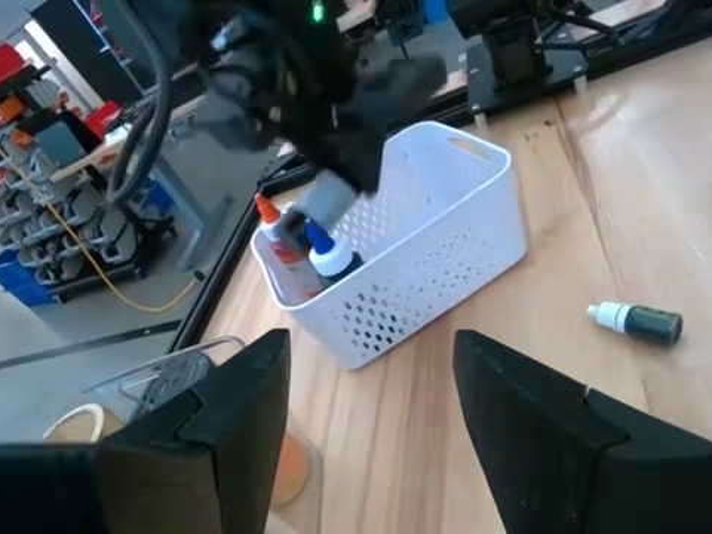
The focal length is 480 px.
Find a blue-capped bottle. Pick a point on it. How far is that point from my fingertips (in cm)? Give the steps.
Where the fingertips would meet: pixel (376, 355), depth ≈ 11.0 cm
Blue-capped bottle: pixel (335, 260), depth ≈ 37.1 cm
Forward = object depth − fingertip depth = 37.1 − 11.0 = 26.1 cm
Right of the fingertips ≈ -0.7 cm
Down from the fingertips ≈ -2.7 cm
Distance = √(forward² + right² + down²) = √(26.1² + (-0.7)² + (-2.7)²) = 26.2 cm
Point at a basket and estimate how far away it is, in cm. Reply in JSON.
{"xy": [435, 232], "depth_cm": 32.9}
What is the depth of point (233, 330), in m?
0.496
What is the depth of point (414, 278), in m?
0.345
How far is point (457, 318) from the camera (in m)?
0.362
